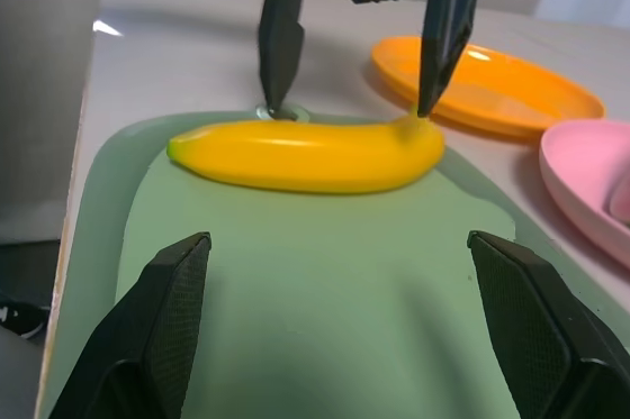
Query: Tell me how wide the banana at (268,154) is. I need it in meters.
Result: My estimate is 0.034 meters.
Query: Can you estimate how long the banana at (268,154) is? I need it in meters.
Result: Somewhere around 0.139 meters.
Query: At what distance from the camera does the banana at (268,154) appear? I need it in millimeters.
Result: Around 208 millimeters.
